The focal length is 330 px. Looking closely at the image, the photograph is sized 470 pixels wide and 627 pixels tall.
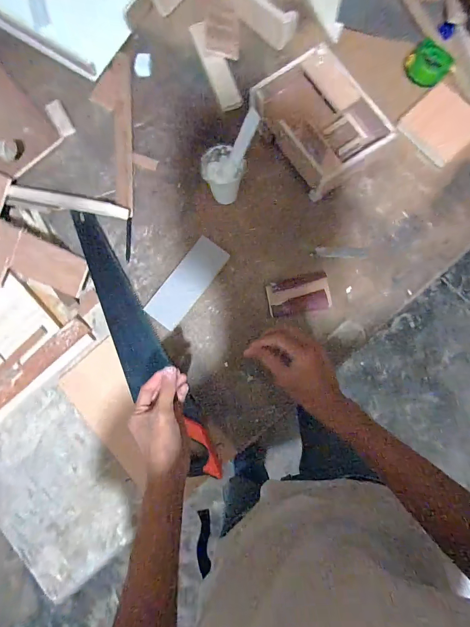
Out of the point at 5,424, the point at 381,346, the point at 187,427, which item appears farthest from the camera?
the point at 381,346

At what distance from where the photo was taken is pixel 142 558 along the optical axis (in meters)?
0.364

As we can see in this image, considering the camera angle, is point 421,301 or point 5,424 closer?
point 5,424

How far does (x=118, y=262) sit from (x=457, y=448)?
1536 mm

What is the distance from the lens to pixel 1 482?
0.621 meters

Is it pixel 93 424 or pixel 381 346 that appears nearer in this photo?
pixel 93 424

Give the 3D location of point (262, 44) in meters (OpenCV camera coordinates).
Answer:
(0.053, -0.530, 0.643)

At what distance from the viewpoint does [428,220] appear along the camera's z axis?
58.8 cm

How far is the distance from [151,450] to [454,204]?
25.60 inches

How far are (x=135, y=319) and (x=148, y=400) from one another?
18.0 centimetres

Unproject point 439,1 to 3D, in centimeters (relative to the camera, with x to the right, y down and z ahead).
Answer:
(39.1, -59.8, 62.6)

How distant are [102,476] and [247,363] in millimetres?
352

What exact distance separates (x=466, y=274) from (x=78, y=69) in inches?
61.71

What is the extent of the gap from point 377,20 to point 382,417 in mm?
1284

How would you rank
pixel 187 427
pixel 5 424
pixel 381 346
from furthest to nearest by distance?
pixel 381 346 → pixel 5 424 → pixel 187 427

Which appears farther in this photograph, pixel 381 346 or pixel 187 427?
pixel 381 346

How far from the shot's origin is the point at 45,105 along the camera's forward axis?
24.23 inches

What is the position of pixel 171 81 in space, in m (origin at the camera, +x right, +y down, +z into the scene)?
(-0.124, -0.451, 0.636)

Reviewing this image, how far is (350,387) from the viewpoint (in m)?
1.363

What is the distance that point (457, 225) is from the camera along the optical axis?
1.932ft

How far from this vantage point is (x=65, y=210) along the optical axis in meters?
0.588

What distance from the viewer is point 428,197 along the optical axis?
23.47 inches

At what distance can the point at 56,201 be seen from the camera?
0.606m
